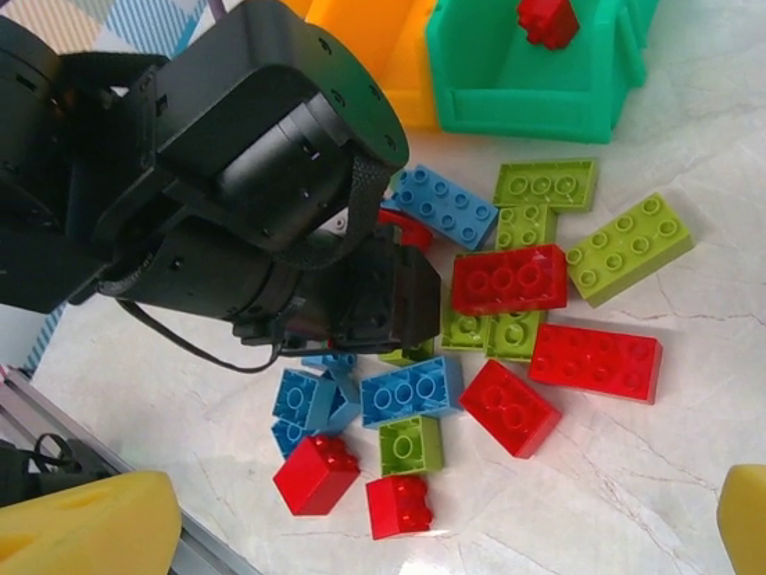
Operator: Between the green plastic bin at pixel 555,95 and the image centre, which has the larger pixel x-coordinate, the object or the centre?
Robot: the object
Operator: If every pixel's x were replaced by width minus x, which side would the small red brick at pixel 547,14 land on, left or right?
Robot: left
